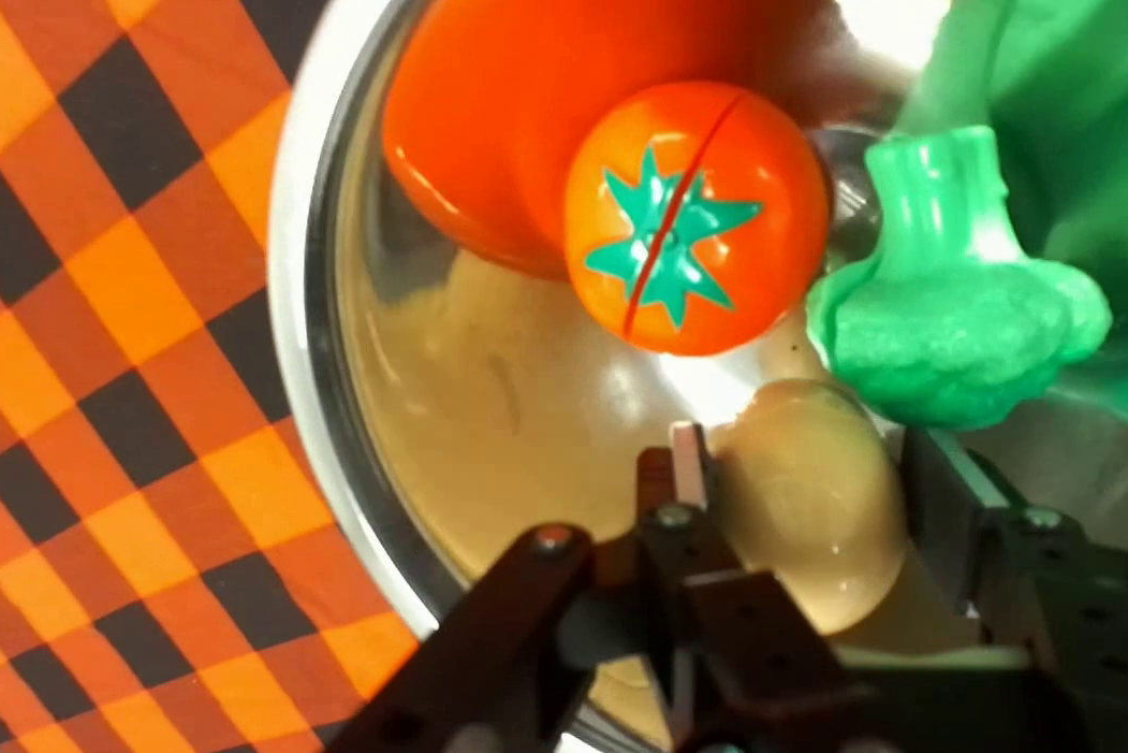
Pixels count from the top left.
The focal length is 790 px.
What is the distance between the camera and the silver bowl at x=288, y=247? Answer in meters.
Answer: Maybe 0.146 meters.
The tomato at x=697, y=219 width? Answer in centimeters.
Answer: I'd estimate 5.6 centimeters.
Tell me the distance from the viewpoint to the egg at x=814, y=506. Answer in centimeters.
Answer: The depth is 14.4 centimeters.
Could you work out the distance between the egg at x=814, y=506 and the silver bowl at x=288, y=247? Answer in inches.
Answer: About 4.3 inches apart.
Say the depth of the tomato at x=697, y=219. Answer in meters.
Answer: 0.155 meters.
